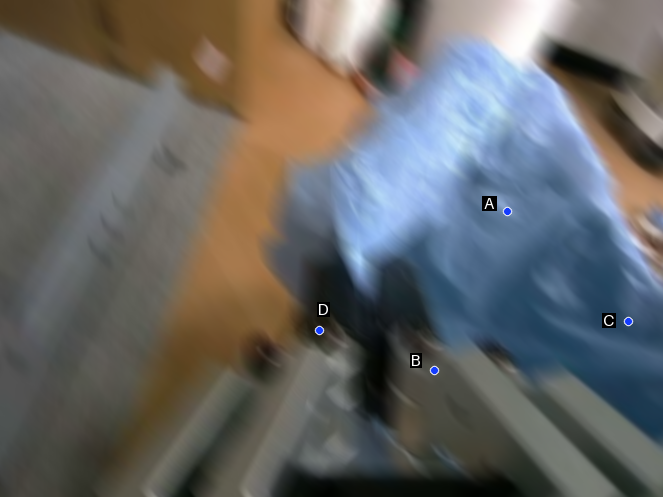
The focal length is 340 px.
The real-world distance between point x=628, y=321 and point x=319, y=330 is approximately 0.226 metres.
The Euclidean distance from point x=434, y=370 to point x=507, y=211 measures 0.165 metres.
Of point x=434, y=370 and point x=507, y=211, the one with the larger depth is point x=507, y=211.
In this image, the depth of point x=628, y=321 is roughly 0.206 metres.
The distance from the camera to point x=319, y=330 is 0.086 metres.
